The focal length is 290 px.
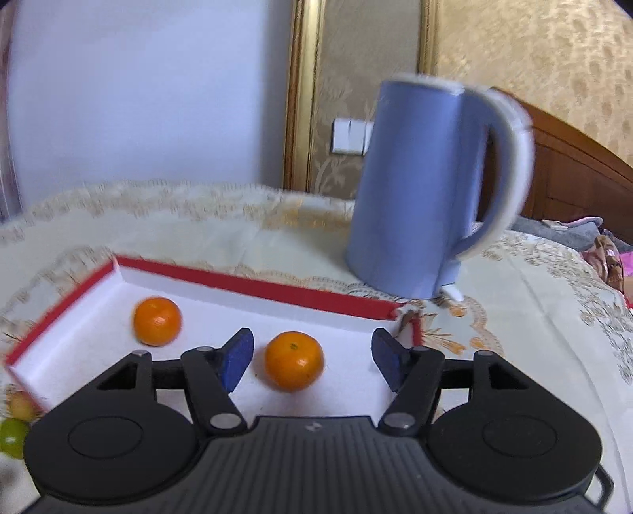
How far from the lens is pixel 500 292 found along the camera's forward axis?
1.107 feet

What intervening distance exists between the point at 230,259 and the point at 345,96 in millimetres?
609

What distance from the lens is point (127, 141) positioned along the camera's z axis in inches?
31.32

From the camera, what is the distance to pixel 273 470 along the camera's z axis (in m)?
0.042

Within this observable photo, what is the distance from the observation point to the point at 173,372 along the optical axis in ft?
0.270

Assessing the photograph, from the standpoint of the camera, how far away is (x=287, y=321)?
26.9 centimetres

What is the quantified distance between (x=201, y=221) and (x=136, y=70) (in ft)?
2.370

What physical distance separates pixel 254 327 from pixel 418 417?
217 millimetres

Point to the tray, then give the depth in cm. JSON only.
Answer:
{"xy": [253, 287], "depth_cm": 27.0}

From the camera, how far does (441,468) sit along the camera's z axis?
4.1 centimetres

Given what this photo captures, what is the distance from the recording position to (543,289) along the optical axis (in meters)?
0.347

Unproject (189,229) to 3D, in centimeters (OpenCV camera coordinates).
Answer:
(-18.9, -5.1, 42.2)

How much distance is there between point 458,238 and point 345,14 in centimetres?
72.9

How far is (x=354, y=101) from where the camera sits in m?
0.724

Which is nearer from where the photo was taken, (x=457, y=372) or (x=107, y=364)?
(x=457, y=372)

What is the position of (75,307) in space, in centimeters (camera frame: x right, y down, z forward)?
(-24.4, 4.5, 22.8)

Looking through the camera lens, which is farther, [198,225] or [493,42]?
[493,42]

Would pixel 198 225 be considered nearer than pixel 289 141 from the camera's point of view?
Yes

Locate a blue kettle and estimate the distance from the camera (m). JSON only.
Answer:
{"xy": [419, 190], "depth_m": 0.267}
